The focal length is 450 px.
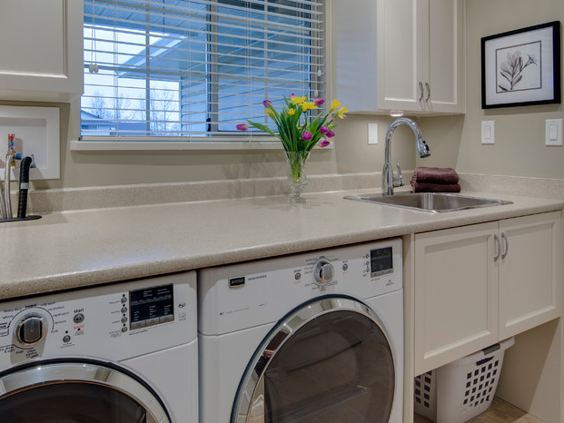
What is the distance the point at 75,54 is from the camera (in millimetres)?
1338

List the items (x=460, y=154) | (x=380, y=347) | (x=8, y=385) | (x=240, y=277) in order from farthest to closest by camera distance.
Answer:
(x=460, y=154), (x=380, y=347), (x=240, y=277), (x=8, y=385)

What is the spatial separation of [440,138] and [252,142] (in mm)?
1170

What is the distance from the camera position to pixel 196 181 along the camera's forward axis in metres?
1.97

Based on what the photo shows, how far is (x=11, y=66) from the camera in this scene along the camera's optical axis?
125cm

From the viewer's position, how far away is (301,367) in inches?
49.4

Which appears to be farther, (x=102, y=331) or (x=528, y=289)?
(x=528, y=289)

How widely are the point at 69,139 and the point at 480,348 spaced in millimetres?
1748

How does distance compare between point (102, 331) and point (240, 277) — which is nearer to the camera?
point (102, 331)

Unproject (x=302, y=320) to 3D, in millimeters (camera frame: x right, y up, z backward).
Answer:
(54, -291, -1220)

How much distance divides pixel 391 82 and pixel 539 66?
66 cm

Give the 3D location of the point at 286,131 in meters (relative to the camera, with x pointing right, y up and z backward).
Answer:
(0.02, 0.35, -1.94)

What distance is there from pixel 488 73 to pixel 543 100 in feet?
1.08

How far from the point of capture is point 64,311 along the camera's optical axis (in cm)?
90

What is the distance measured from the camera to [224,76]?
203 cm

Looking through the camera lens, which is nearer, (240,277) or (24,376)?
(24,376)

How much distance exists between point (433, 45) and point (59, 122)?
5.91ft

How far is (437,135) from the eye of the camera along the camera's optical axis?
2626 mm

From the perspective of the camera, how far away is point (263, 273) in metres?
1.17

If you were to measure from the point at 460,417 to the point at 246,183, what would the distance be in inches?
56.5

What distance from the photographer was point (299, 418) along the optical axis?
127 centimetres

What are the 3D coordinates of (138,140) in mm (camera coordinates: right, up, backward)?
(-599, 298, -1839)

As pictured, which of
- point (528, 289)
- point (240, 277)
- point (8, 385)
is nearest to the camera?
point (8, 385)
